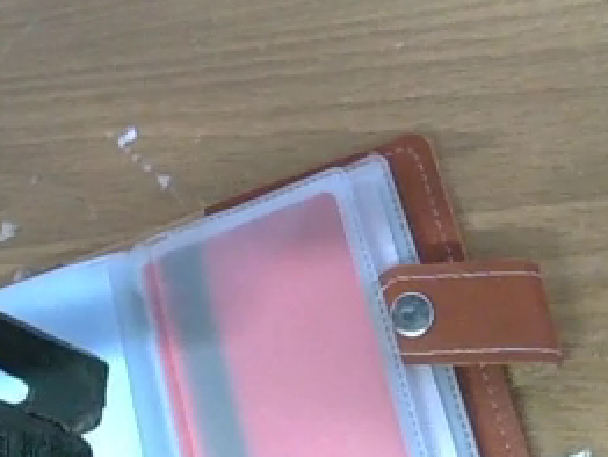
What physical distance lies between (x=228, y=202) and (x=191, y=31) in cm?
5.1

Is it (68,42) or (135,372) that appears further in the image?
(68,42)

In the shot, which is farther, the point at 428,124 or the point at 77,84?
the point at 77,84

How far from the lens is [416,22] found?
0.744 ft

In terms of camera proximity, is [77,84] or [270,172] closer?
[270,172]

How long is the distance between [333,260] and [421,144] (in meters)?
0.034

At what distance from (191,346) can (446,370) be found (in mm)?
60

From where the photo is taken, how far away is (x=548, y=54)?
21.4cm

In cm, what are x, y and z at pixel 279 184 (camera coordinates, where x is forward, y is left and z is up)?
(22.9, 0.7, 1.1)

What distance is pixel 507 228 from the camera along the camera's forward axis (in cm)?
20.9

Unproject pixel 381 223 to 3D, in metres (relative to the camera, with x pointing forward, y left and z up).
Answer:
(0.207, -0.017, 0.001)

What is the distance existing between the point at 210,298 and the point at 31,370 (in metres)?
0.052

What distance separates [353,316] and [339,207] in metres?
0.025

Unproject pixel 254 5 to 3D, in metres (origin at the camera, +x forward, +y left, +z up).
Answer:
(0.243, 0.014, 0.059)

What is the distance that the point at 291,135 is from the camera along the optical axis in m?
0.231

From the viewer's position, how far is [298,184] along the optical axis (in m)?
0.216

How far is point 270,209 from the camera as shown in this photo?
0.708 feet

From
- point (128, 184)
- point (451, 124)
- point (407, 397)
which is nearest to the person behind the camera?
point (407, 397)

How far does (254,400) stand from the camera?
20.7cm

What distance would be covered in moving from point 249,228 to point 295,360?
0.034 m

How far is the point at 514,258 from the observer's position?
0.678 feet

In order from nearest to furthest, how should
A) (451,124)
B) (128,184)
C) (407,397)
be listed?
(407,397), (451,124), (128,184)

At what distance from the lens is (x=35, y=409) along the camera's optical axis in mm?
177
